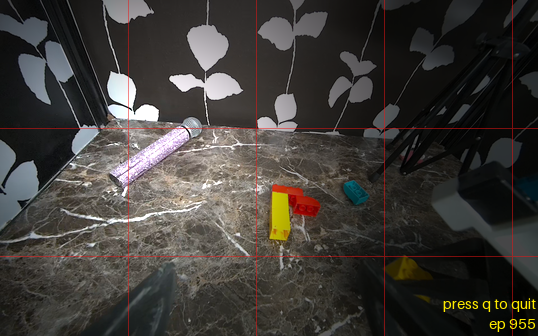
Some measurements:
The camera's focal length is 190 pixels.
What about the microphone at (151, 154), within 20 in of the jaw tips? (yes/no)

yes

